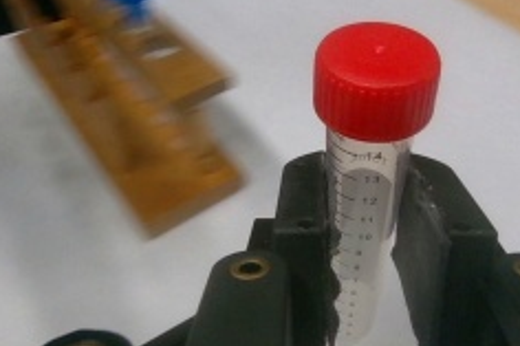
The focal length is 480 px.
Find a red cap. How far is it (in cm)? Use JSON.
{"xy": [377, 60], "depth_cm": 6.6}
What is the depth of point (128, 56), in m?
0.25
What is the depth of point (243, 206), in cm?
29.1
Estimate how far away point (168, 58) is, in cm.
24.9
